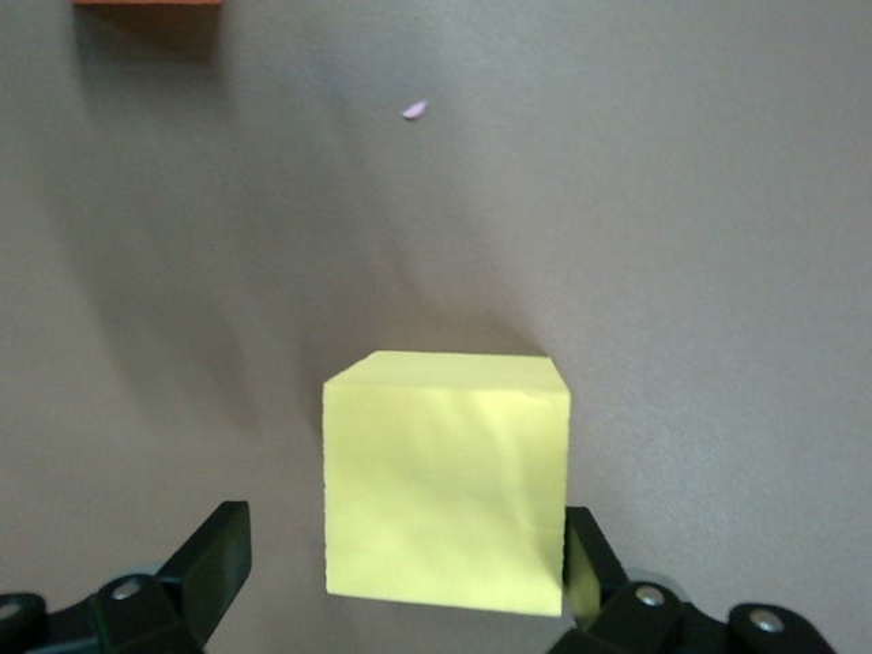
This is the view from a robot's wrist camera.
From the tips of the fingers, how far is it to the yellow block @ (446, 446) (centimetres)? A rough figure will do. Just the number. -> 5
